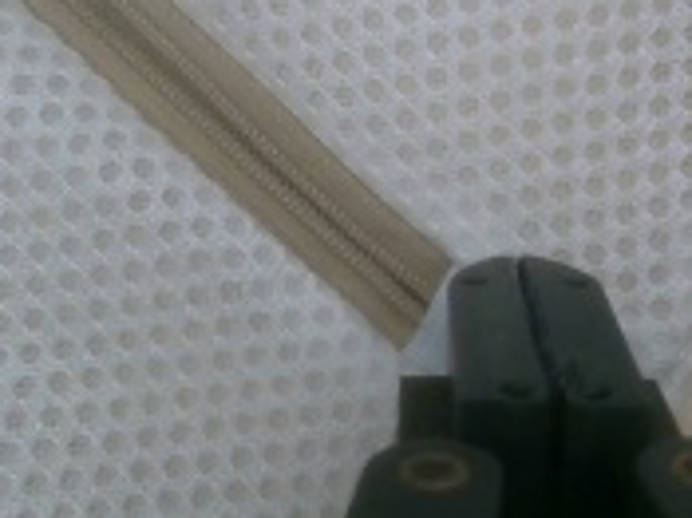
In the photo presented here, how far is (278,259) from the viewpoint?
9.9 centimetres

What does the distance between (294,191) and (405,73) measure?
0.019 metres

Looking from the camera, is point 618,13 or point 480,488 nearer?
point 480,488

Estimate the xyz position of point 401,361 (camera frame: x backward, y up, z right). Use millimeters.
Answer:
(-94, -11, 6)

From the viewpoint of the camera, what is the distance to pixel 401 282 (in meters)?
0.096

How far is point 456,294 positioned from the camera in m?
0.085

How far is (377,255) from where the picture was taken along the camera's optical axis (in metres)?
0.097

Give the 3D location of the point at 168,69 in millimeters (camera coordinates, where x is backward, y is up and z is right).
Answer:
(-106, 23, -21)

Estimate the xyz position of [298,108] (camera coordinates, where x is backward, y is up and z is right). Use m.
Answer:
(-0.102, 0.018, -0.005)

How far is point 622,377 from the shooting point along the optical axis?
0.071m

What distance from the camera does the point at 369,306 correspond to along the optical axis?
0.096m

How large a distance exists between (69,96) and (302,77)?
0.091 ft

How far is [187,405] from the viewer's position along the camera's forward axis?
0.095 meters

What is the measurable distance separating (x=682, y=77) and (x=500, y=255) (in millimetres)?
29

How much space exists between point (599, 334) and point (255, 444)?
0.039m

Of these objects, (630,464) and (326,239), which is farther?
(326,239)

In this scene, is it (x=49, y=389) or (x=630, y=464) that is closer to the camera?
(x=630, y=464)

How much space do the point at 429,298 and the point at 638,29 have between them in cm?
3.9

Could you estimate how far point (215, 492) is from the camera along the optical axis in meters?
0.092

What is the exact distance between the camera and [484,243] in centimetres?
9.6

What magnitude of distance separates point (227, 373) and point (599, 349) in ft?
0.135
